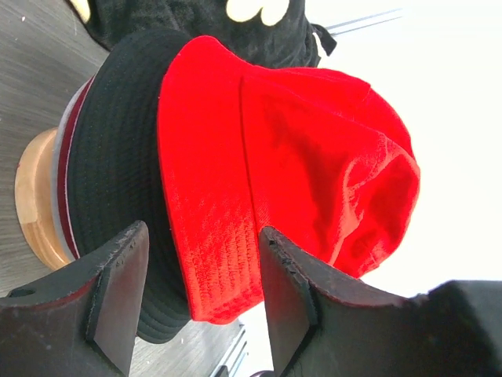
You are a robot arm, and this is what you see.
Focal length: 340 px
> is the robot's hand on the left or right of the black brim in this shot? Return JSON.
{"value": "right"}
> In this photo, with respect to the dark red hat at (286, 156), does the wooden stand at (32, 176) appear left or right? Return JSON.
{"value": "left"}
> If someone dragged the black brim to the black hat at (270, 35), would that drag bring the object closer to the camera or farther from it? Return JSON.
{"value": "farther"}
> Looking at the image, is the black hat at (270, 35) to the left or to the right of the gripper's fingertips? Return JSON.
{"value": "right"}
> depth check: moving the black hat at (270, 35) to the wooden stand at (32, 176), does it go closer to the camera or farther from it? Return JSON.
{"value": "closer"}
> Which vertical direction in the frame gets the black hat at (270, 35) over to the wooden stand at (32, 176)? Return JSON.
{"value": "down"}
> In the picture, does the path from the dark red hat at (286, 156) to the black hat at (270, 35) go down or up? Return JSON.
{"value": "up"}
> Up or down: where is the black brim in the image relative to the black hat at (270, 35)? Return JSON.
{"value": "down"}
